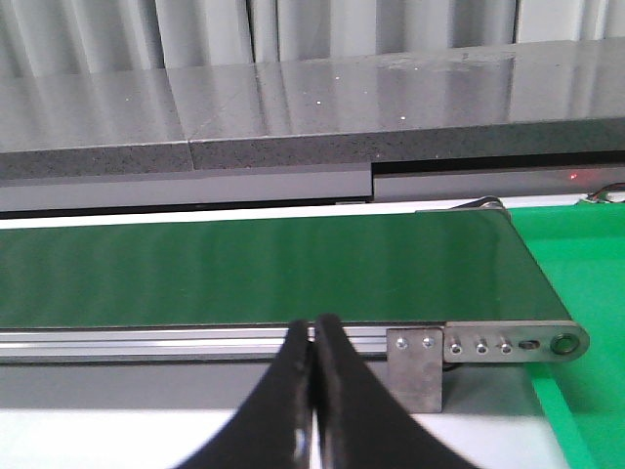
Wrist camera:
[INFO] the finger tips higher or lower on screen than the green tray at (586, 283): lower
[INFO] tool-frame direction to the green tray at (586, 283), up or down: down
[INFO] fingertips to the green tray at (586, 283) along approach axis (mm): 233
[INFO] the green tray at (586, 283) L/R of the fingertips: right
